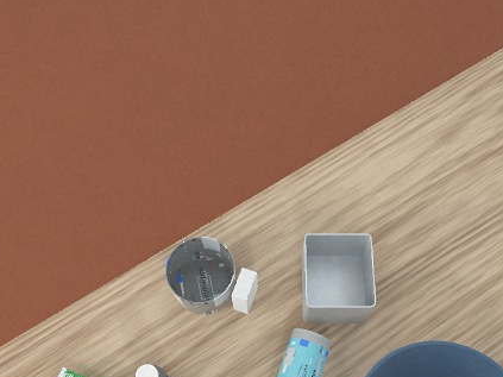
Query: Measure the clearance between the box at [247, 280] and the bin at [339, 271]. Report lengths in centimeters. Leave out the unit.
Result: 7
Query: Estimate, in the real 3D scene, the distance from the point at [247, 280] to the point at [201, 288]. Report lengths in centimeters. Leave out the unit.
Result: 11
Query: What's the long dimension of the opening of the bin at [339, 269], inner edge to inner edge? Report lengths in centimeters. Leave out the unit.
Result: 11
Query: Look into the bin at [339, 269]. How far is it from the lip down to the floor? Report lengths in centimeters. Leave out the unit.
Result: 10
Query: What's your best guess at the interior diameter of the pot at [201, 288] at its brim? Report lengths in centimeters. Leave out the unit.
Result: 10
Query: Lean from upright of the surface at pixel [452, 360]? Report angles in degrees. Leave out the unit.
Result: 12
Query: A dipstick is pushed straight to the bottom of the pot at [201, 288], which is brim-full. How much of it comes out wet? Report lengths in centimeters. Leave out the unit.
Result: 8
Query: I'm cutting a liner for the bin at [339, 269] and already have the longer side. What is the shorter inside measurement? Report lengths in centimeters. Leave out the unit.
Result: 10
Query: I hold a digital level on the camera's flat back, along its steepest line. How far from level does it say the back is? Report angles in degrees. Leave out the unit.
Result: 25
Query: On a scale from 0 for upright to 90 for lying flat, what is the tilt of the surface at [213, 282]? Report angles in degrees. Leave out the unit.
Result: 90
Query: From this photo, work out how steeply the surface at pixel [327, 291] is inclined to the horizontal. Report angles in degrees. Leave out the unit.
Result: 0
